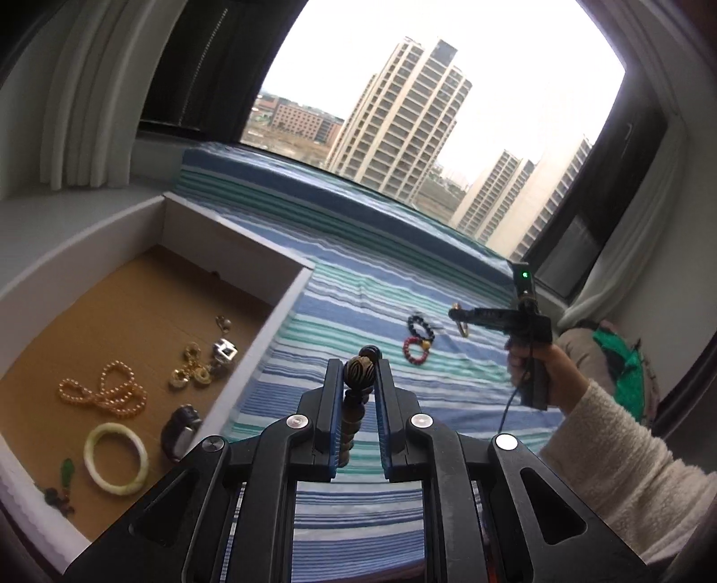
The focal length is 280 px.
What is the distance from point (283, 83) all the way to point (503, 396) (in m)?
1.022

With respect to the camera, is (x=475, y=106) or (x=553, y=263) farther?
(x=553, y=263)

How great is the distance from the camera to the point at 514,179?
2.944 ft

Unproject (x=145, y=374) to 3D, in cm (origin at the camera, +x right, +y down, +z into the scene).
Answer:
(-25.3, 9.3, 25.2)

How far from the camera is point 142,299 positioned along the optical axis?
1.055 ft

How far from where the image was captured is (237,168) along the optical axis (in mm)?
613

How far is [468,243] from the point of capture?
981mm

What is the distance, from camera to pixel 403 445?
0.072 meters

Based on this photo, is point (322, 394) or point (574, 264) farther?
point (574, 264)

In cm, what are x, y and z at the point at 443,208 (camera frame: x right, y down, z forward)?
(32.3, -32.7, 94.7)

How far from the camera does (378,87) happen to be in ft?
2.159

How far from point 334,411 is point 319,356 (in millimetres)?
338

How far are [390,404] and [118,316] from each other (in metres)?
0.392

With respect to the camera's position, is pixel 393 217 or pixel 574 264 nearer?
pixel 393 217

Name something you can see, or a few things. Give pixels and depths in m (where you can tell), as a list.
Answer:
- orange bead strand (107, 394)
- pale bangle (115, 456)
- white box (273, 327): 0.287 m

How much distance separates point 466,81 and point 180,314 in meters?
1.006

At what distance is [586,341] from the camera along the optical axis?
2.758ft

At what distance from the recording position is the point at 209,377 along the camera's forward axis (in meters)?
0.300
